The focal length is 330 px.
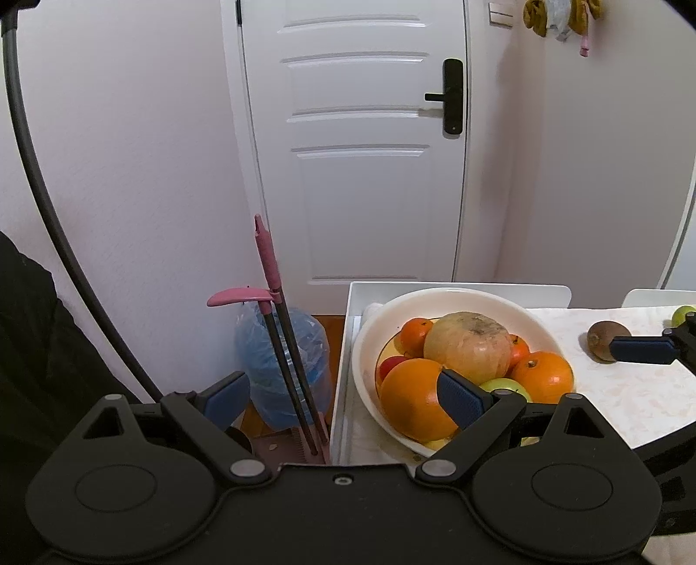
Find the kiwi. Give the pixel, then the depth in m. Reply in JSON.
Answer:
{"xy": [605, 340], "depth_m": 0.259}

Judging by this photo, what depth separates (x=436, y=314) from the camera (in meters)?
0.329

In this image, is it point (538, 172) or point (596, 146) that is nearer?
point (596, 146)

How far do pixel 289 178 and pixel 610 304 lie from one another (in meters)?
1.077

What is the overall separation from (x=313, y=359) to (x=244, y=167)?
0.750m

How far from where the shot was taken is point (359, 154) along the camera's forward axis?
3.439 feet

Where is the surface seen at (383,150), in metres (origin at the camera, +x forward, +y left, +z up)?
(1.030, -0.133, 0.524)

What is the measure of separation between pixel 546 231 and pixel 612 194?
337 mm

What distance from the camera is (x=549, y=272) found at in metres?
0.824

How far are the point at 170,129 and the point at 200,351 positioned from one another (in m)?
0.608

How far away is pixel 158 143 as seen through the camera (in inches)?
23.59

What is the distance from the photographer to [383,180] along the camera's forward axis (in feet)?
3.596

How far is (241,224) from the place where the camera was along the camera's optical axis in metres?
1.129

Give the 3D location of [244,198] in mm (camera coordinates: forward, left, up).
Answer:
(1134, 375, 388)

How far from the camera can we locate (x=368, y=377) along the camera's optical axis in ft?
0.844

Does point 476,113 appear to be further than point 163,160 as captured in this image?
Yes

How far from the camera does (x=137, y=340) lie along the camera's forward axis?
582 mm

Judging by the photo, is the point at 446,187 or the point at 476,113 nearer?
the point at 476,113

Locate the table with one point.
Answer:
(631, 396)
